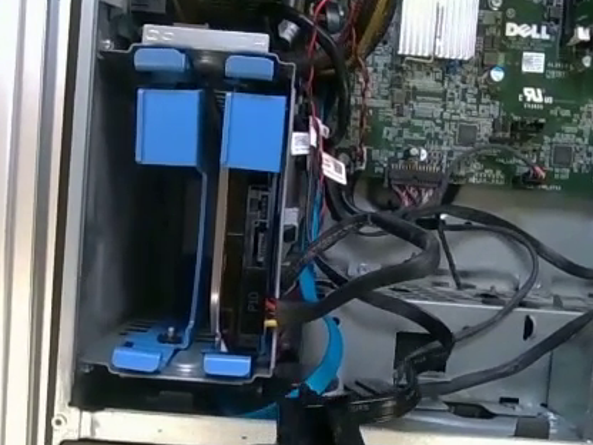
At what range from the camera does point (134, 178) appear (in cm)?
25.3

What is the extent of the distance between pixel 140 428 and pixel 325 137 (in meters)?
0.171

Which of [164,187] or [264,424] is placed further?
[164,187]

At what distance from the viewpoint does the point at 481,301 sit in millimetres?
275

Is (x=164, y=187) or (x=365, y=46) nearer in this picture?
(x=365, y=46)

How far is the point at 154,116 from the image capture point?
19.6 centimetres

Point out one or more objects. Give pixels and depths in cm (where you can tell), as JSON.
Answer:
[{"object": "blue wire", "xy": [332, 347]}, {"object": "disk", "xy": [247, 248], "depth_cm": 20.5}]

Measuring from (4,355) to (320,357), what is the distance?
211 millimetres

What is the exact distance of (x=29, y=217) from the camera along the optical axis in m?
0.340

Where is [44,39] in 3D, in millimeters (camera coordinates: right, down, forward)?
(-155, -113, 344)

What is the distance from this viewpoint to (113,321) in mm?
240

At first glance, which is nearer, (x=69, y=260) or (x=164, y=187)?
(x=69, y=260)

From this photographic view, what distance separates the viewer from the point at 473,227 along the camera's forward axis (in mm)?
354

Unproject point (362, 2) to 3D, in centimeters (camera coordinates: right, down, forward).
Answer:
(3.1, -10.5, 27.5)

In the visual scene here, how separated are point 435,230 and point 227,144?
0.586 feet

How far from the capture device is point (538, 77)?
345mm

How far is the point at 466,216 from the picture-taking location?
341 mm

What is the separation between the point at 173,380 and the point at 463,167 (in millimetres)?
222
